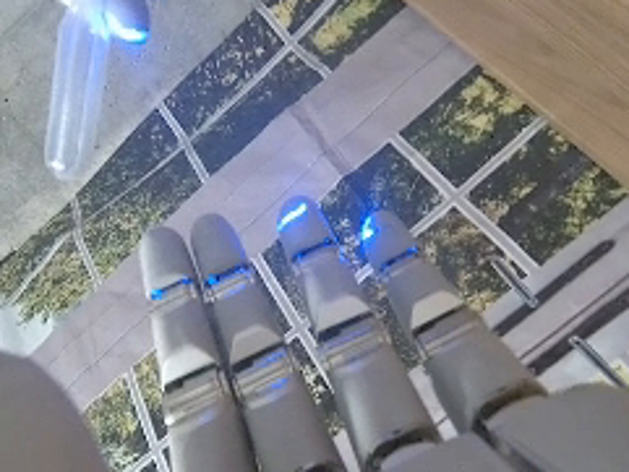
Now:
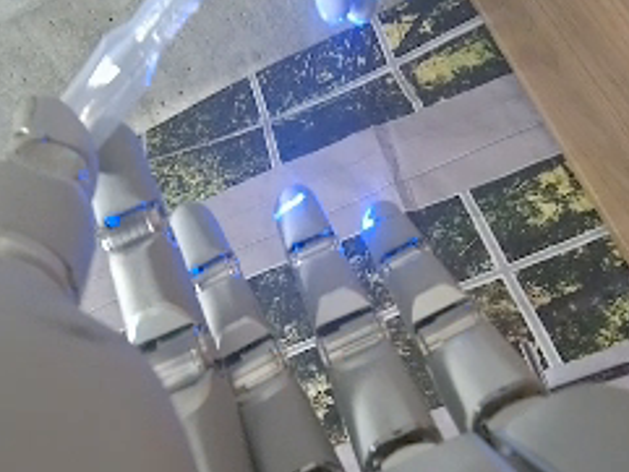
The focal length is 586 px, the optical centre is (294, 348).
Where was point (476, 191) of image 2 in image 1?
[405, 132]
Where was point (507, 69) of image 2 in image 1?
[400, 3]
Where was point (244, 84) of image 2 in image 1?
[155, 116]
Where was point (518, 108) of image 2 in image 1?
[422, 37]
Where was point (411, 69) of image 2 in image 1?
[309, 40]
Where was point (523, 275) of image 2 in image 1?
[474, 195]
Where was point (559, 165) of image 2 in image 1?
[479, 76]
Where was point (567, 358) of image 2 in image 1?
[542, 259]
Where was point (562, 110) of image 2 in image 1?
[462, 20]
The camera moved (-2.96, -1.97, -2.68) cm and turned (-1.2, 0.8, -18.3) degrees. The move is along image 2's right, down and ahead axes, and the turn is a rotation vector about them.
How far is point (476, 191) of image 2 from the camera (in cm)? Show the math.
Match in image 1: (405, 132)
Lens distortion: small, but non-square pixels can throw off triangulation
Estimated depth ~ 66.8 cm
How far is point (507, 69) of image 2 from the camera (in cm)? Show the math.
Match in image 1: (400, 3)
Lens distortion: small, but non-square pixels can throw off triangulation
Estimated depth ~ 75.4 cm
